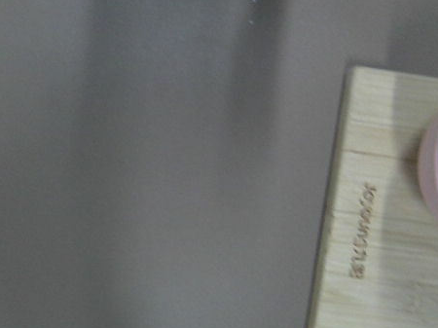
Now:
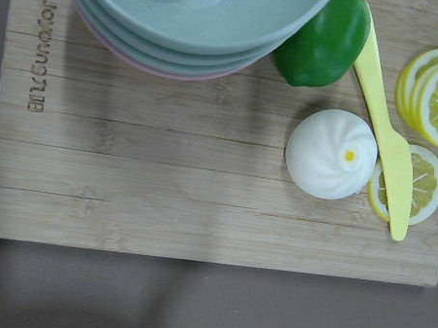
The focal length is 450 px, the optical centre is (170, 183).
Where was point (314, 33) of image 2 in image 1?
out of view
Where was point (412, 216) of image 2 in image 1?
out of view
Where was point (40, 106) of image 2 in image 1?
[360, 273]
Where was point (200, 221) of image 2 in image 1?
out of view
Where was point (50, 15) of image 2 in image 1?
[370, 196]
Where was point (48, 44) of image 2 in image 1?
[368, 220]
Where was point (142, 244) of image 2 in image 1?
out of view
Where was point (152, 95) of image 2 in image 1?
out of view
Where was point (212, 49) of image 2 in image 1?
out of view
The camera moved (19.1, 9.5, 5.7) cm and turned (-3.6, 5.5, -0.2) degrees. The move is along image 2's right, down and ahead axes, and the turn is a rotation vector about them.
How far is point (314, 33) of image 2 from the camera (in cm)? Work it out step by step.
In image 1: out of view, so can't triangulate
Depth ~ 26.5 cm
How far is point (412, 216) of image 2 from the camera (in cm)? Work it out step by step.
In image 1: out of view, so can't triangulate
Depth ~ 33.1 cm
